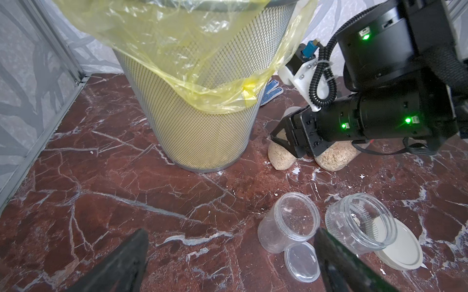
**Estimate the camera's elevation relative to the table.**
~316 mm.

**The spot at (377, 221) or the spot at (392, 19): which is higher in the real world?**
The spot at (392, 19).

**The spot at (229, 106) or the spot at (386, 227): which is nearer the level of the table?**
The spot at (386, 227).

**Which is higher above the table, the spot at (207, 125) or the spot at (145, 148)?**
The spot at (207, 125).

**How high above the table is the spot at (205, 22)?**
~271 mm.

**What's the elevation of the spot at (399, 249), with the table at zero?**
~16 mm.

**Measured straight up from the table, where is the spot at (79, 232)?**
~0 mm.

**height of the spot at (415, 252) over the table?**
~17 mm.

